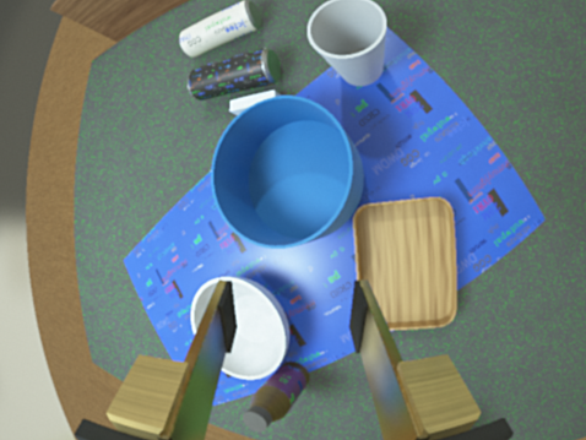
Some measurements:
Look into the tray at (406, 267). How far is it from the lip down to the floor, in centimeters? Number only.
2.0
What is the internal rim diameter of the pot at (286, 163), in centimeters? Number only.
15.3
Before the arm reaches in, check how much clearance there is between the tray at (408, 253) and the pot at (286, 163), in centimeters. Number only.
0.5
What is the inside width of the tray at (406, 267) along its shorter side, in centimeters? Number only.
10.8
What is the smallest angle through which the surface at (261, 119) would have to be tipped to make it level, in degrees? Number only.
90
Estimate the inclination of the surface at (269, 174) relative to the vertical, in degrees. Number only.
90
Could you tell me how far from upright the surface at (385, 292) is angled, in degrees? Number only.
90
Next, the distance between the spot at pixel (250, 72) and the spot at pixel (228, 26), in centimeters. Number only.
10.9
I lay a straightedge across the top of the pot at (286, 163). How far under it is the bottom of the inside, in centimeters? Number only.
7.8
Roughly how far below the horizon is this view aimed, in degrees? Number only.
68
